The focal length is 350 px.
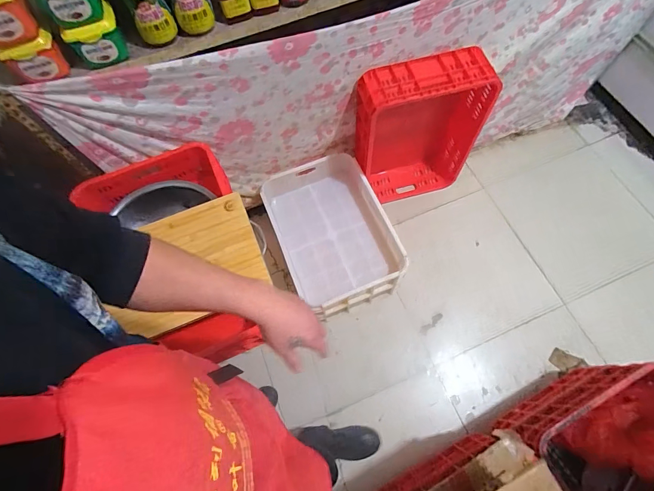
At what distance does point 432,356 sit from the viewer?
1339 mm

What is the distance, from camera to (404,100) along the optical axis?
1.04 meters

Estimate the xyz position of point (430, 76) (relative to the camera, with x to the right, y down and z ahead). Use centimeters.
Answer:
(32.5, -52.8, 107.4)

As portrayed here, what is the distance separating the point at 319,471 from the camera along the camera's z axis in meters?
0.70

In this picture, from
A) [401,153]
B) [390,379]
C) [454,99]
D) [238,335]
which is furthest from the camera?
[401,153]

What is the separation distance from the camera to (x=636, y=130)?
165.9cm

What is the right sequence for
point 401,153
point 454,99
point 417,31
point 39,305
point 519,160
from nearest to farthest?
point 39,305
point 417,31
point 454,99
point 401,153
point 519,160

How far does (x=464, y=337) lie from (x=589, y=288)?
56.7 cm

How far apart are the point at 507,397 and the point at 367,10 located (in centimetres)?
135.0

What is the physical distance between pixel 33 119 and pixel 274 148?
2.124ft

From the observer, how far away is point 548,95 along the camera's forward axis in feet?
4.93

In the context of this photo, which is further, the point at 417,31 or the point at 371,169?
the point at 371,169

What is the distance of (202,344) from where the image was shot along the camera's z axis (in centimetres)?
85.1

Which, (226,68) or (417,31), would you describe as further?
(417,31)

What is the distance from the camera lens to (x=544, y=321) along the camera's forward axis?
1342mm

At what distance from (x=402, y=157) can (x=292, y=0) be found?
81.4 centimetres

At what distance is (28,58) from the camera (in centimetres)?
73.9

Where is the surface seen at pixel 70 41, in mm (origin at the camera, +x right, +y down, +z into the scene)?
(-543, -434, 745)

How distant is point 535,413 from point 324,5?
1264mm

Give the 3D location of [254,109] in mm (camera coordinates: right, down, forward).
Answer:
(-220, -416, 1064)

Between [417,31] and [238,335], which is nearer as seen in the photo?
[238,335]

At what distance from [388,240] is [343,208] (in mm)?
226

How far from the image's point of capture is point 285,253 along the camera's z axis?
4.595ft
